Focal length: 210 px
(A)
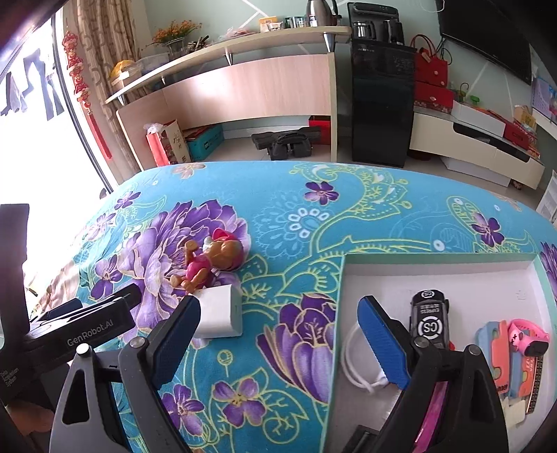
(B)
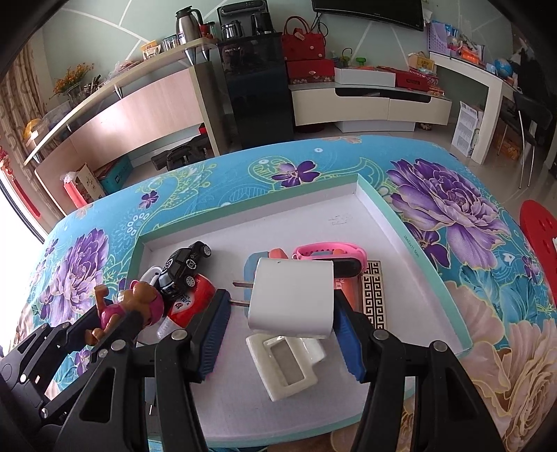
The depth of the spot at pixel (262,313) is 98 mm.
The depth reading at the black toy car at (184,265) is 184 mm.
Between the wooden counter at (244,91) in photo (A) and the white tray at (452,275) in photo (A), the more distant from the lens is the wooden counter.
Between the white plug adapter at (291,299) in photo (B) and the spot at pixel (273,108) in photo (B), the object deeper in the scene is the spot at pixel (273,108) in photo (B).
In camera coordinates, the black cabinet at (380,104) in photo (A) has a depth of 829 mm.
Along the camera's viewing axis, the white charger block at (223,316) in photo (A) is 153 mm out.
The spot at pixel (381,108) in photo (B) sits 1074 mm from the camera.
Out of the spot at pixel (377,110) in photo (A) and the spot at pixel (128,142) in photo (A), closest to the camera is the spot at pixel (377,110) in photo (A).
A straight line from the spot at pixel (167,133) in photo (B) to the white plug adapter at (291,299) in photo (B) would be 1498 mm long.
